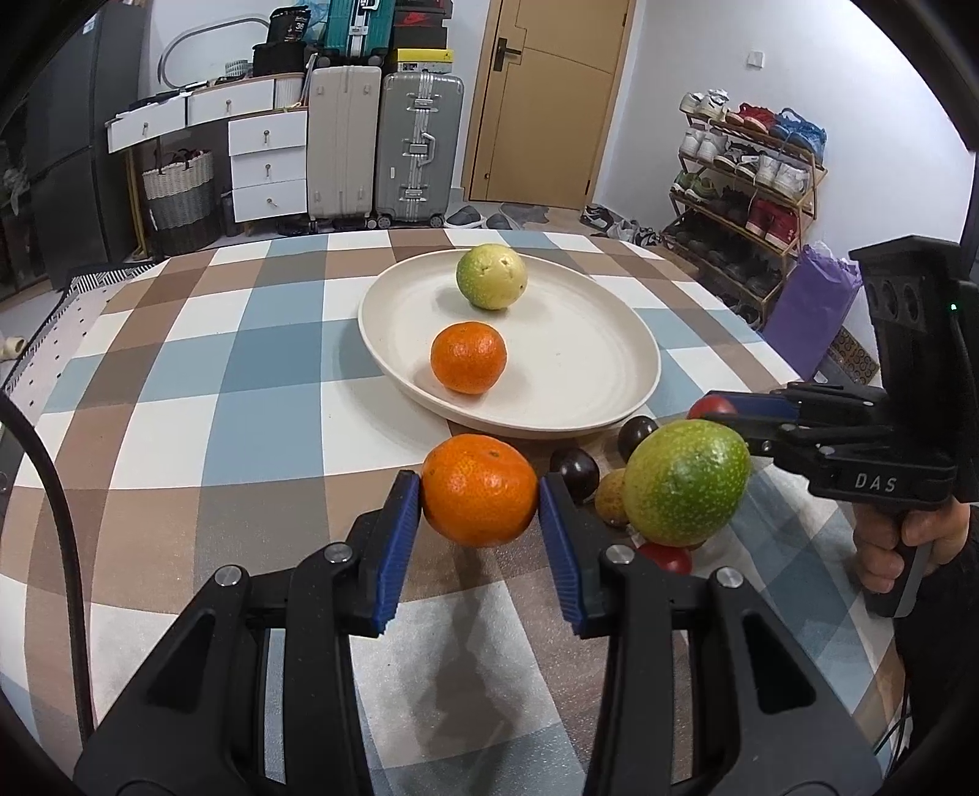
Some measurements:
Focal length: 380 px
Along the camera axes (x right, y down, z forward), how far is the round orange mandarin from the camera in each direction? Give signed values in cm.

(0.0, 3.0, 10.2)

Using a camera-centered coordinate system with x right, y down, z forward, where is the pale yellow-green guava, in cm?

(0.9, -8.0, 27.1)

